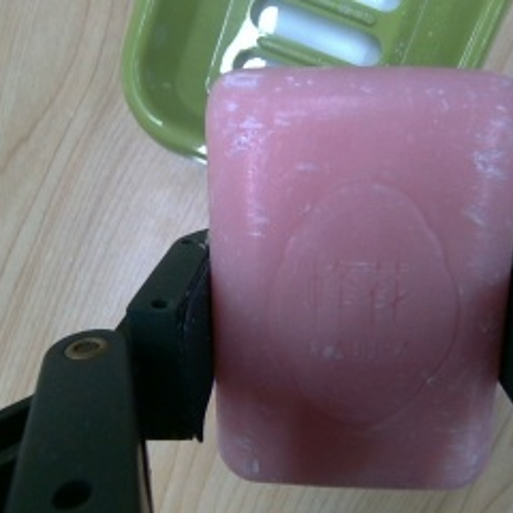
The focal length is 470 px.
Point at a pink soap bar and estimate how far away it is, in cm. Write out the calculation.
Position in the image: (364, 266)
Edges: (364, 69), (364, 486)
Apparent size = 486 − 69 = 417 px
True size ≈ 7.1 cm
Distance from the camera = focal length × true size / apparent size = 470 × 7.1 / 417 = 8.0 cm
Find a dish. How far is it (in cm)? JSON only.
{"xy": [319, 50], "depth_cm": 14.9}
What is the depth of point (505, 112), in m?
0.07
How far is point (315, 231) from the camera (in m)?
0.07
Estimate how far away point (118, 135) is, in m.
0.17
